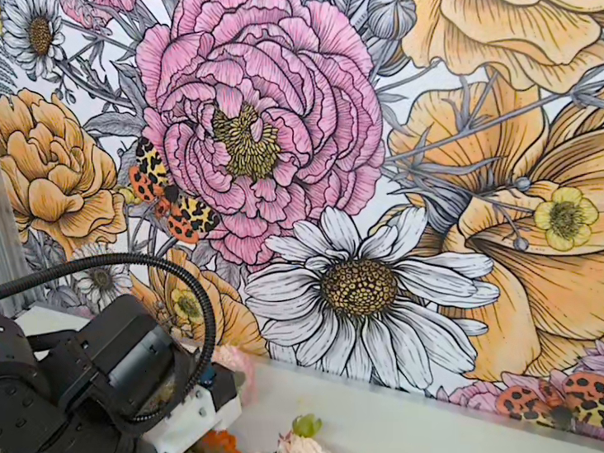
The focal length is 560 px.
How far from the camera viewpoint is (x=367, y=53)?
60.7 cm

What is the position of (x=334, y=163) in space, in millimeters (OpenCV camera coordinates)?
(38, -70, 673)

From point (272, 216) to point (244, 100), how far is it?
147 mm

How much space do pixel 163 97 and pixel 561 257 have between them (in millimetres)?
518

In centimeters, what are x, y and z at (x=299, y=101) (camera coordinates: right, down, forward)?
(-0.5, -13.7, 65.9)

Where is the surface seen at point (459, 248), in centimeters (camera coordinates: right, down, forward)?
(18.3, 2.5, 65.4)

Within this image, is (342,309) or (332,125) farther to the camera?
(342,309)

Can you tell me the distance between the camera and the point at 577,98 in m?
0.55

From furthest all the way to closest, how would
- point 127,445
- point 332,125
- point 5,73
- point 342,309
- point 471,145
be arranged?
point 5,73 > point 342,309 > point 332,125 > point 471,145 > point 127,445

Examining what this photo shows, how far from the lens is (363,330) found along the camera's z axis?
75.2 centimetres

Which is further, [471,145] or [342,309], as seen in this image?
[342,309]

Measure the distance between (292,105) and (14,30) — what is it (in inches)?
17.02

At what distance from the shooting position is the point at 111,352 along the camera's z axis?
15.07 inches

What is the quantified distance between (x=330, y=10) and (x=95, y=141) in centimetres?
40.2

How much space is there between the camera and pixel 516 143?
0.59 metres

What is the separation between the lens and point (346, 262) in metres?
0.72

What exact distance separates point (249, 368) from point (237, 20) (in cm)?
40.7

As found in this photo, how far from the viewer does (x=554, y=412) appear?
68.8 centimetres

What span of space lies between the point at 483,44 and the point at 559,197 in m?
0.17

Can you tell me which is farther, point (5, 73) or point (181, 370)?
point (5, 73)

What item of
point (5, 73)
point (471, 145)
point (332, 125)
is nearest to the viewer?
point (471, 145)

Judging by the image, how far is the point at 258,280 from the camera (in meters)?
0.79

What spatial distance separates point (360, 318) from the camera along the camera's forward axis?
0.74 m
